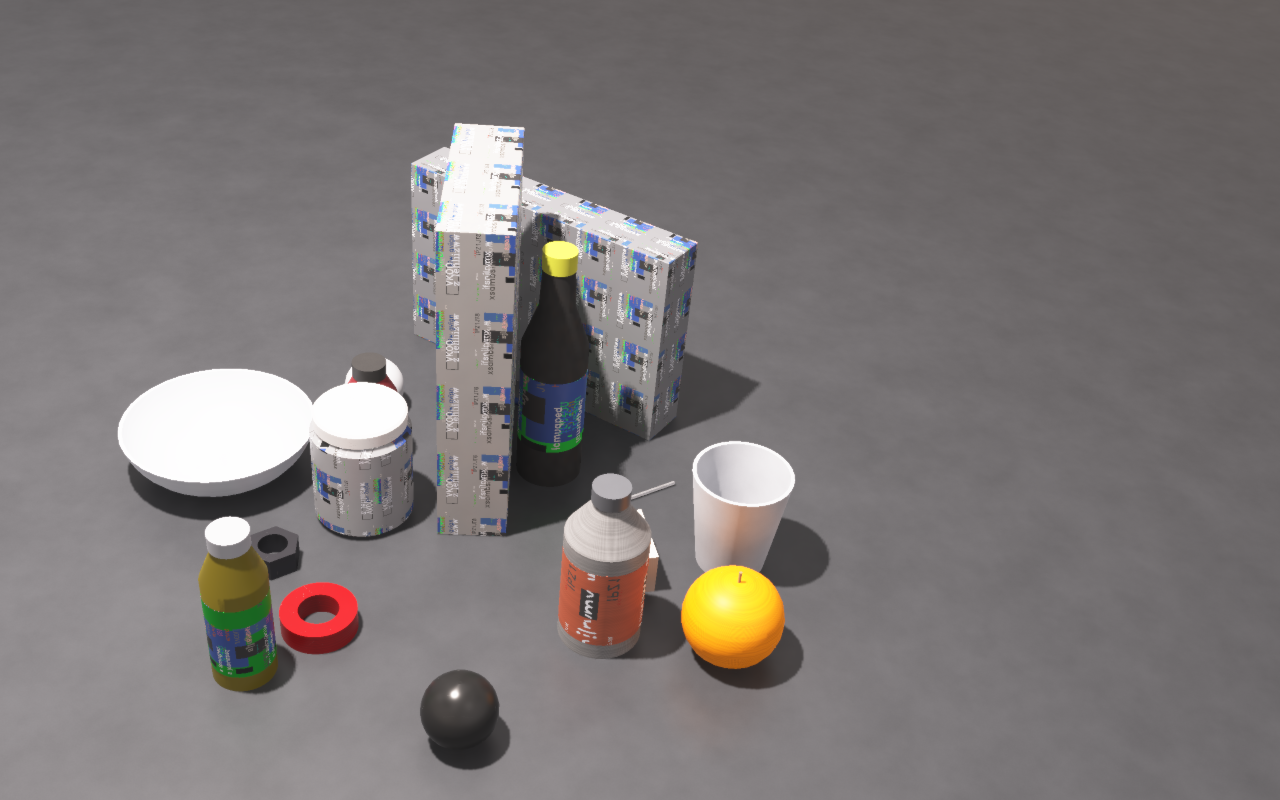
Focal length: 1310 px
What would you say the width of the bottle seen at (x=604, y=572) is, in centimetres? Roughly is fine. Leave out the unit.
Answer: 7
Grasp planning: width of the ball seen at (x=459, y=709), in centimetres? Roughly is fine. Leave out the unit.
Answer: 5
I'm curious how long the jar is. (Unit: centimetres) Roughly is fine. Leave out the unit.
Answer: 13
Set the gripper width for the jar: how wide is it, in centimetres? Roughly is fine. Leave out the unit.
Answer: 8
